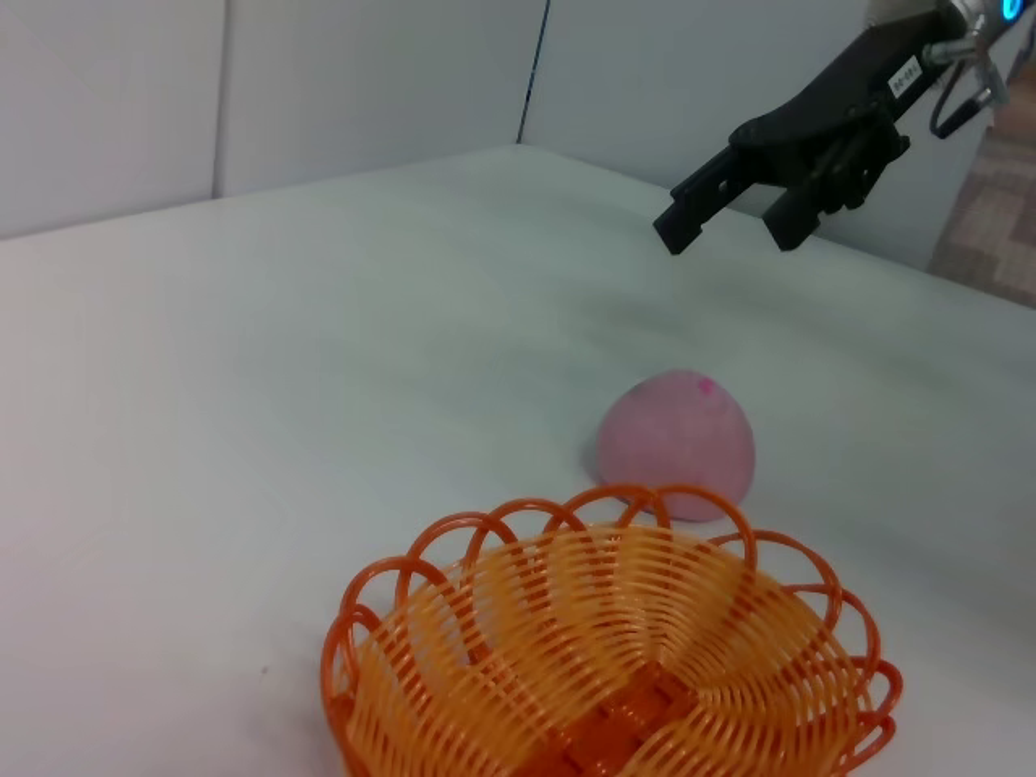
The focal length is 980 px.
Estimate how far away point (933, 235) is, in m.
0.764
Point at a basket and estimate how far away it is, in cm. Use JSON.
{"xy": [607, 649], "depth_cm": 28.9}
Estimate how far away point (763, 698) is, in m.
0.285
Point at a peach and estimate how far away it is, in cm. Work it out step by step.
Pixel: (675, 442)
Edges: (601, 421), (753, 442)
Span in pixels = √((753 - 601)² + (442 - 421)²) = 153 px
True span ≈ 5.7 cm
Depth = focal length · true span / span in pixels = 980 · 5.7 / 153 = 36.5 cm
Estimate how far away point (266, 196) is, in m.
0.616
